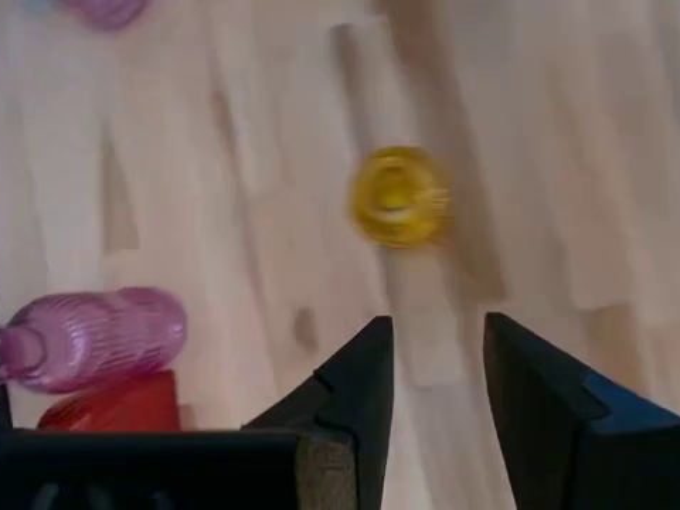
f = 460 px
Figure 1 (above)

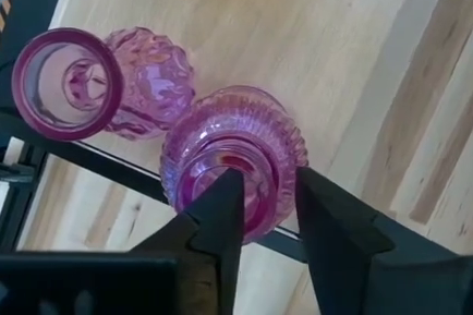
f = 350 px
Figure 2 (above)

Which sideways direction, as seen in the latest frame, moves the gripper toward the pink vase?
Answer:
left
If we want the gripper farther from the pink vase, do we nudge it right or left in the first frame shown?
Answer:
right
